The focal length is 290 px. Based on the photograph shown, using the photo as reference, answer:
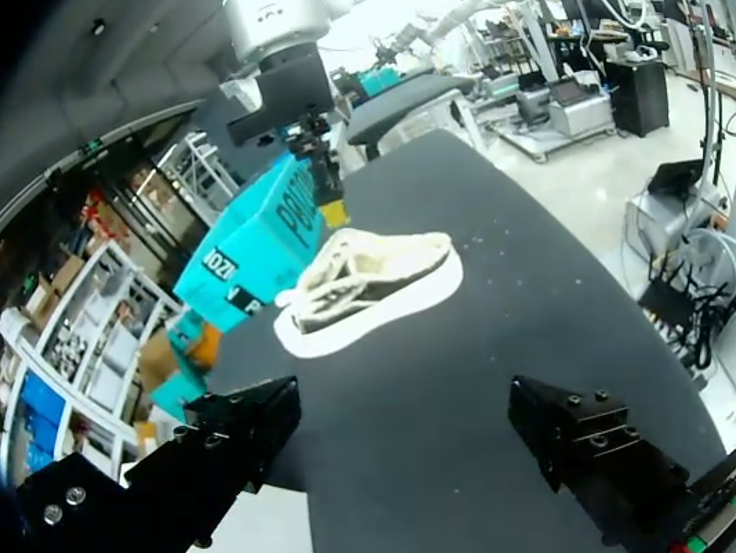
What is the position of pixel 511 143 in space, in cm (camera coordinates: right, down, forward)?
(105.9, -102.6, 185.6)

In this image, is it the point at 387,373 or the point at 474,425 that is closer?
the point at 474,425

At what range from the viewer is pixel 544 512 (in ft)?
0.43

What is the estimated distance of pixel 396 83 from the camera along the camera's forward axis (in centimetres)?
232.7

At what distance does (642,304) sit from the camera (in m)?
0.64

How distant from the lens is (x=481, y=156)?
1.672 feet

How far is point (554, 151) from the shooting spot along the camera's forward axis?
5.091ft

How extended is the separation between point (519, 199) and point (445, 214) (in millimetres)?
120

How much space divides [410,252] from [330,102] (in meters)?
0.20

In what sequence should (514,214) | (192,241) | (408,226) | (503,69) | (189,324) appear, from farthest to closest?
1. (192,241)
2. (503,69)
3. (189,324)
4. (408,226)
5. (514,214)

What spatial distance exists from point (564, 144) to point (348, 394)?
6.525 feet

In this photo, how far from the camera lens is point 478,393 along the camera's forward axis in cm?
23.3

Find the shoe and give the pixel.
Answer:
(369, 286)

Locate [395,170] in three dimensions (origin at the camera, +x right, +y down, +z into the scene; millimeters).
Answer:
(62, -255, 672)

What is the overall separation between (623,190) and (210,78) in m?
5.99

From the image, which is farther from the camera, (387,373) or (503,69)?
(503,69)

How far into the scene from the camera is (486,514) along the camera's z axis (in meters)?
0.15

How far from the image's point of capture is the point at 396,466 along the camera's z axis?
0.23 metres

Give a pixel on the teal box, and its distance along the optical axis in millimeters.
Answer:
(264, 237), 475 millimeters
